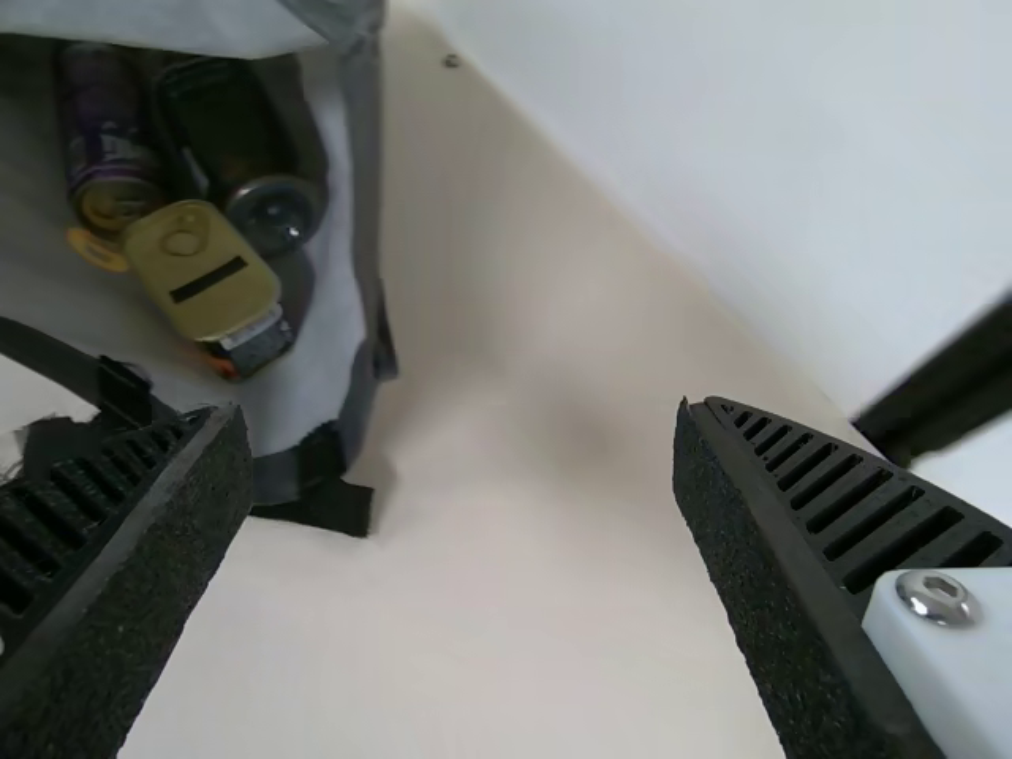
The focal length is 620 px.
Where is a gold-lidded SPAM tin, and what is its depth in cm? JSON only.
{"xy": [201, 272], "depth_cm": 33.6}
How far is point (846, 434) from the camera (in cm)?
35.9
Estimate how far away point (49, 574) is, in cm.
7.2
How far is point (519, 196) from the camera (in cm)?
43.5
